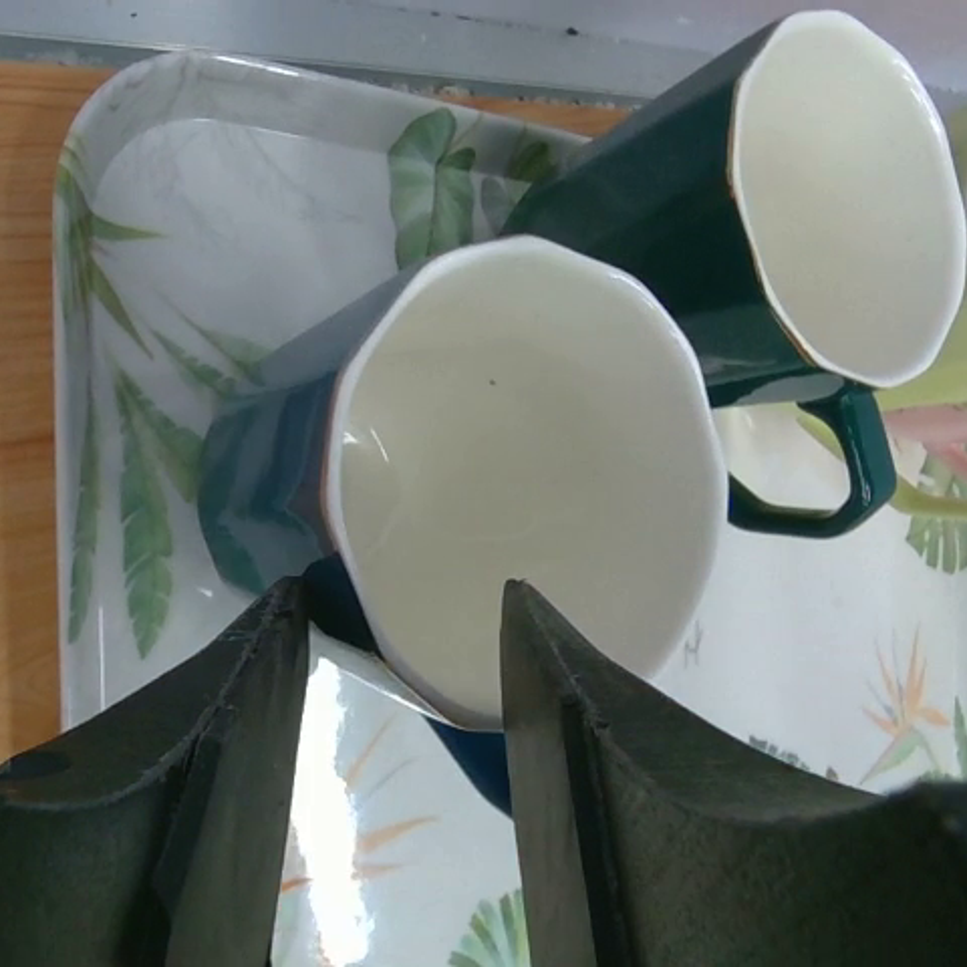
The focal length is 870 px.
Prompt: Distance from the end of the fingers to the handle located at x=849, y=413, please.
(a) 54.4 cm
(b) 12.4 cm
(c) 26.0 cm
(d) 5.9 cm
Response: b

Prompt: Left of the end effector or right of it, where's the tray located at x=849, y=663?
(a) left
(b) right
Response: b

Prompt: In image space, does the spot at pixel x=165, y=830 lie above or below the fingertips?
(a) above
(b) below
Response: b

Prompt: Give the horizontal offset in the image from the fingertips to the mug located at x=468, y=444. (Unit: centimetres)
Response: right: 1.3 cm

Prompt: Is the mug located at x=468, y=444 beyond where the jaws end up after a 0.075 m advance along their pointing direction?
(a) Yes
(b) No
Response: b

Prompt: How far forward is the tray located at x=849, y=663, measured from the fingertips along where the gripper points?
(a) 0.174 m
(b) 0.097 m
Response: b

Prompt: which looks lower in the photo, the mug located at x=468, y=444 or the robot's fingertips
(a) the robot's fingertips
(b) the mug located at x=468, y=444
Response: a

